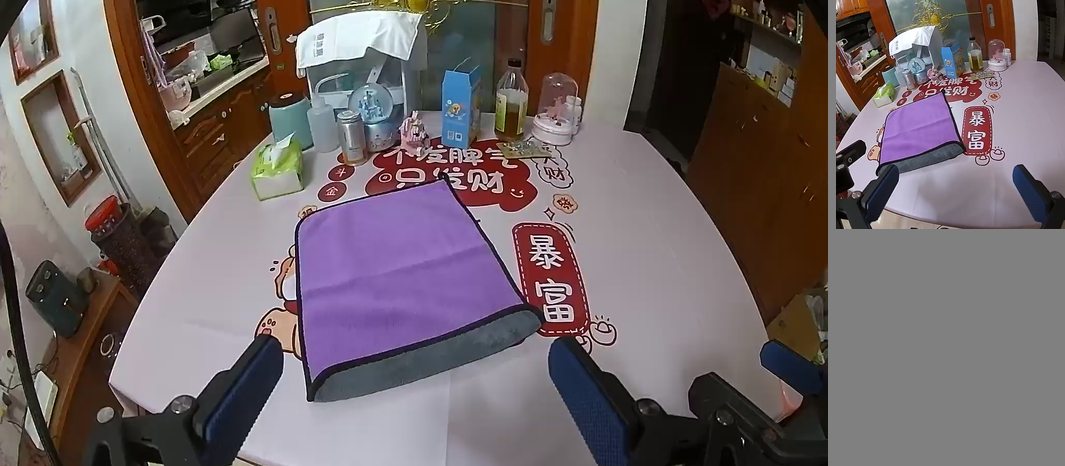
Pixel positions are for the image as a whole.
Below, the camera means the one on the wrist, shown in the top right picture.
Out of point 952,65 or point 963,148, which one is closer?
point 963,148

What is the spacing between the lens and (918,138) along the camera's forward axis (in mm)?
458

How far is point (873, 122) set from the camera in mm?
603

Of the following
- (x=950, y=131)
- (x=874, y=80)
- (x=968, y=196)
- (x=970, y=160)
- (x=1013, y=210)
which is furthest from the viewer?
(x=874, y=80)

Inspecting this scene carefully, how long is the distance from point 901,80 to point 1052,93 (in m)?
0.809

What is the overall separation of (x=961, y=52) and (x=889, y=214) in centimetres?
137.3

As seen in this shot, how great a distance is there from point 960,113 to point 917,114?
6.98 inches

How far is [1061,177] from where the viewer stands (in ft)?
0.807

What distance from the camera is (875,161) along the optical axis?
1.399ft

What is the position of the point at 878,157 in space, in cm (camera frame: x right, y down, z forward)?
(-26.5, 15.0, 43.8)

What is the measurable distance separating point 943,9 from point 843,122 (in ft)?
5.094

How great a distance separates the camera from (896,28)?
807 millimetres

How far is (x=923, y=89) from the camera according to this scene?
71.5 cm

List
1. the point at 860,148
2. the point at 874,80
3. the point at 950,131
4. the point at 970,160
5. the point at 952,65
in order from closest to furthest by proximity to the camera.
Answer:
the point at 860,148, the point at 970,160, the point at 950,131, the point at 952,65, the point at 874,80

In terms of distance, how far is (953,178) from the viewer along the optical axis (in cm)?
33.3

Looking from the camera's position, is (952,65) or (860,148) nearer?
(860,148)

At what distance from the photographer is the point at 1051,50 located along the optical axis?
2.361 meters

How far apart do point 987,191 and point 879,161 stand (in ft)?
1.200

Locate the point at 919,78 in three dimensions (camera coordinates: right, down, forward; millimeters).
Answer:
(-170, -199, 730)

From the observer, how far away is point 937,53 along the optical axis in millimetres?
820

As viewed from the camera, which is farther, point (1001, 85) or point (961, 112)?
point (1001, 85)

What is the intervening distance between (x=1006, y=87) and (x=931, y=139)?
40.4 cm

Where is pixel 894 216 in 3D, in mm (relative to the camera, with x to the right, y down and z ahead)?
(-500, 874, 879)
